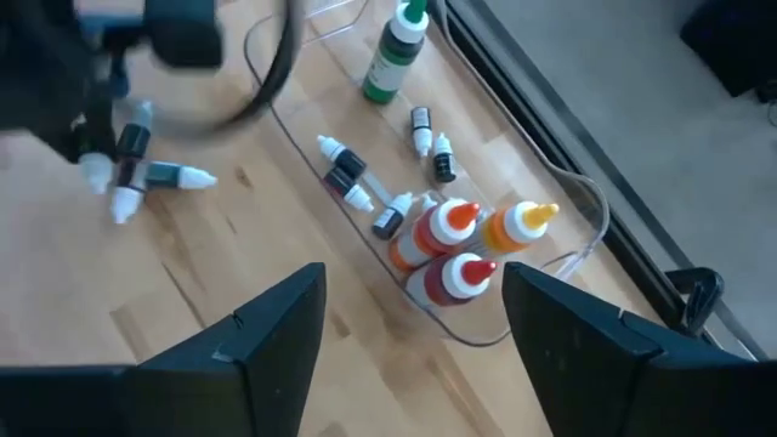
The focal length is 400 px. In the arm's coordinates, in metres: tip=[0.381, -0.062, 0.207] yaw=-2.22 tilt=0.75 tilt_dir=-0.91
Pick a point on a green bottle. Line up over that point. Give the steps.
Green bottle: pixel (393, 55)
Going straight down, the gripper lands at: (336, 337)
Error right in the picture ≈ 0.031 m
Error up in the picture ≈ 0.228 m
Picture right, in the arm's axes = (cos(yaw), sin(yaw)) = (cos(-2.22), sin(-2.22)) = (-0.605, -0.797)
Picture up, in the arm's axes = (-sin(yaw), cos(yaw)) = (0.797, -0.605)
Move = error right · picture right + error up · picture up = 0.031 · (-0.605, -0.797) + 0.228 · (0.797, -0.605) = (0.163, -0.163) m
Target = tip + move = (0.381, -0.062) + (0.163, -0.163) = (0.544, -0.225) m
Length of the move = √(0.163² + (-0.163)²) = 0.231 m
Lined up already (within 0.02 m)? 0.231 ≥ 0.02, so no
